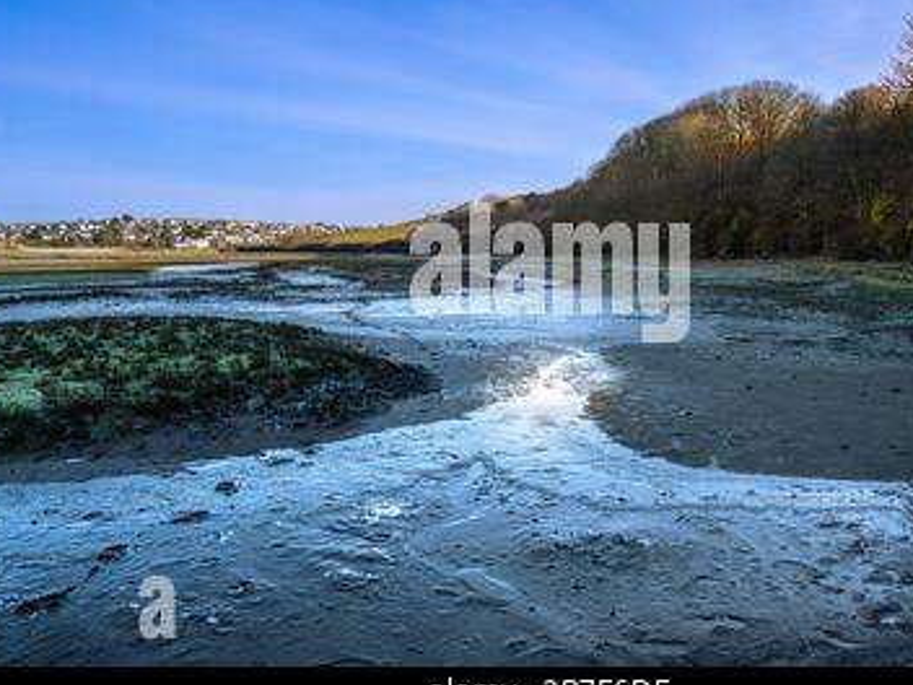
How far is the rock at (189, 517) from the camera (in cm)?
749.2
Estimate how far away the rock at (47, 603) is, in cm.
564.1
